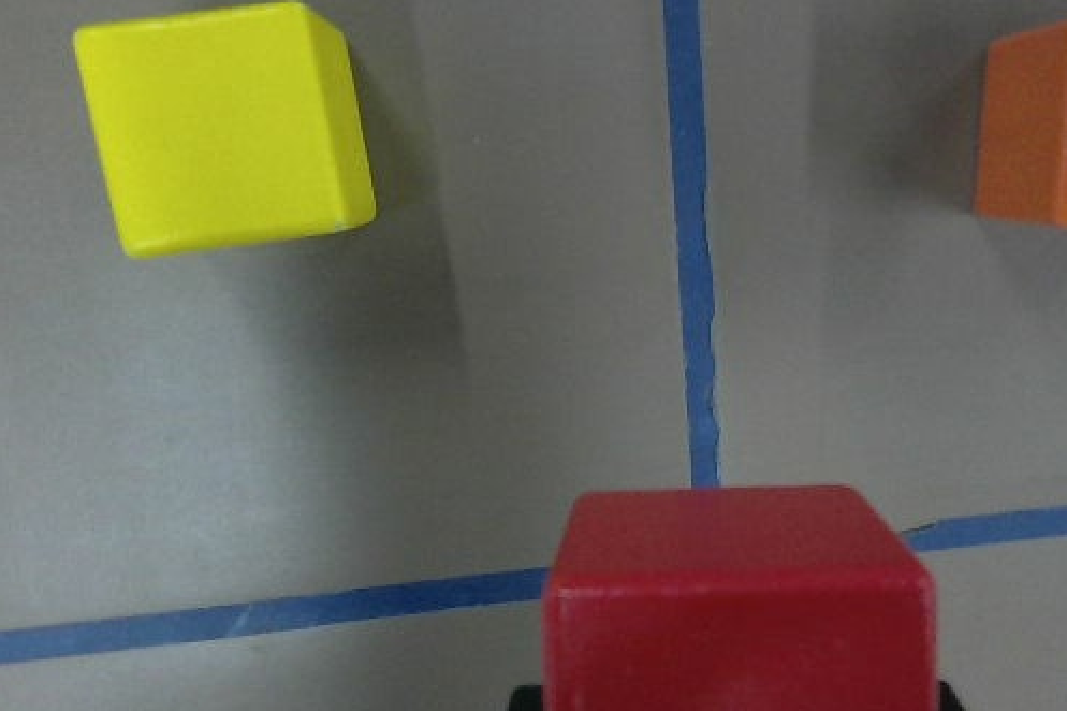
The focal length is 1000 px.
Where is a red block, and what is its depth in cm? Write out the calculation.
Position in the image: (741, 634)
Edge pixels: (546, 689), (934, 689)
Span in the image = 934 − 546 = 388 px
Real span ≈ 5.0 cm
Depth = focal length × real span / span in the image = 1000 × 5.0 / 388 = 12.9 cm
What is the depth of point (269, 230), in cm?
22.1
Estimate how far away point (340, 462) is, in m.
0.283
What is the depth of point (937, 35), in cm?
27.8
